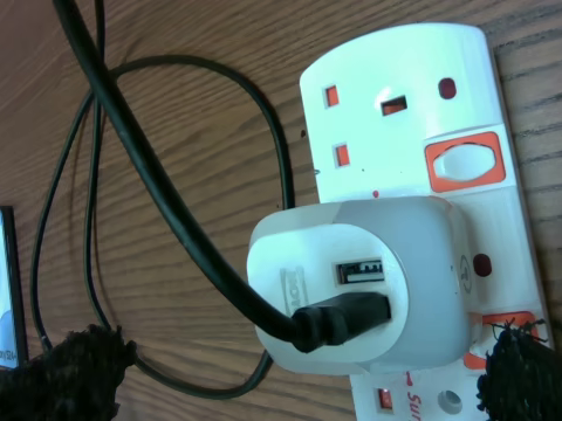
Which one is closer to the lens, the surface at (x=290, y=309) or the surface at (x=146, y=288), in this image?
surface at (x=290, y=309)
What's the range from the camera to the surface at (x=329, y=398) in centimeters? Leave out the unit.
17
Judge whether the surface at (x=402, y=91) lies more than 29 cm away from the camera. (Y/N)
N.
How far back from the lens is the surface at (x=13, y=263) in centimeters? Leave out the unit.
38
